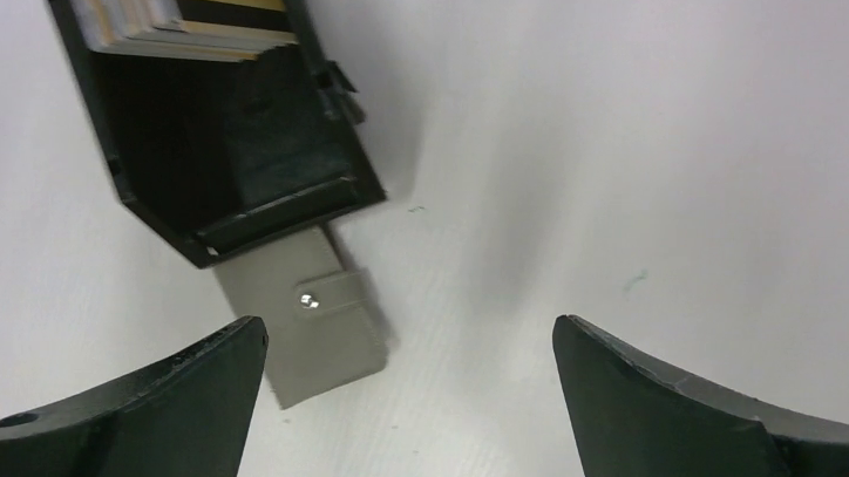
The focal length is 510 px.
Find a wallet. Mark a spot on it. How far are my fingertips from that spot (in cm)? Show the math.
Where the fingertips would meet: at (407, 325), depth: about 15.0 cm
Wallet: at (289, 284), depth: about 30.7 cm
Forward = object depth - fingertip depth = 30.7 - 15.0 = 15.7 cm
Right of the fingertips: about -7.3 cm
Down from the fingertips: about -0.7 cm
Straight-line distance = sqrt(forward^2 + right^2 + down^2) = sqrt(15.7^2 + (-7.3)^2 + (-0.7)^2) = 17.3 cm
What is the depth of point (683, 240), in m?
0.294
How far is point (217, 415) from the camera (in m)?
0.113
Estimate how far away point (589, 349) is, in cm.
12.2
